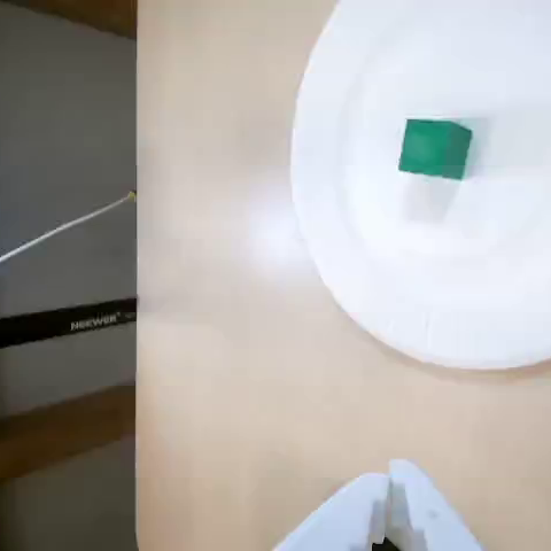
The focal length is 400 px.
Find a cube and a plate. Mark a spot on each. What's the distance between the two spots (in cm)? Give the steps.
Cube: pixel (436, 150), depth ~ 17.0 cm
Plate: pixel (529, 288), depth ~ 16.5 cm
Offset in the image plane ~ 6.9 cm
Depth offset = 17.0 - 16.5 = 0.5 cm
Total distance = sqrt(offset in the image plane**2 + depth offset**2) = sqrt(6.9**2 + 0.5**2) = 6.9 cm
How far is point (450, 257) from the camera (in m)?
0.188
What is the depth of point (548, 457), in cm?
17.8
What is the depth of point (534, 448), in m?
0.181
